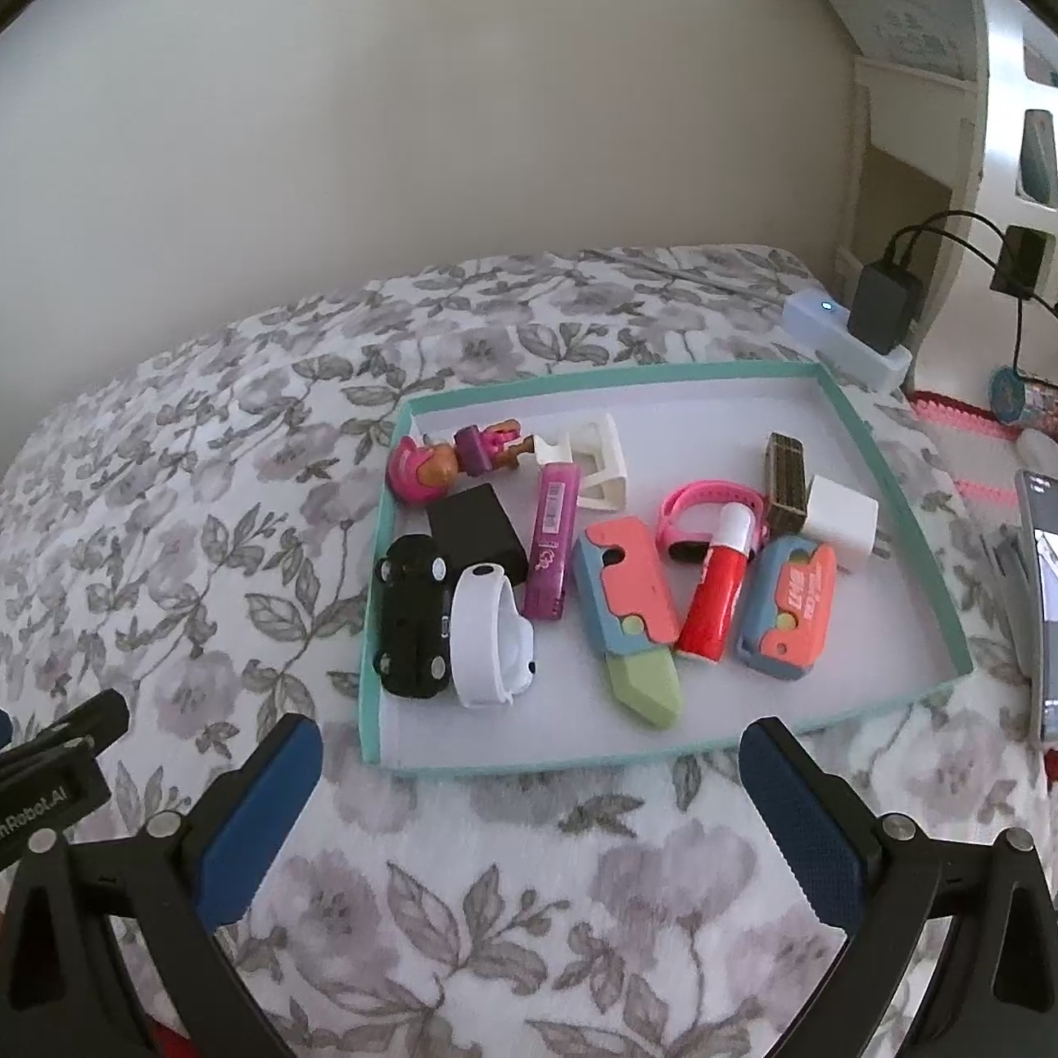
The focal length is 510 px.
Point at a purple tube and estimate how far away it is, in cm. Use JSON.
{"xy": [553, 540], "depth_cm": 23.9}
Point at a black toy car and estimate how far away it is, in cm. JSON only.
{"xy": [413, 628], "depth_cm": 21.4}
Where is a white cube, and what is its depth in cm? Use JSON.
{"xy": [838, 517], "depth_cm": 21.8}
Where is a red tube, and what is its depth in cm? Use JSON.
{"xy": [714, 595], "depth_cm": 20.7}
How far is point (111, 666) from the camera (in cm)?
26.9
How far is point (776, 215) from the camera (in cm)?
42.3
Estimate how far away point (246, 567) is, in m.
0.294
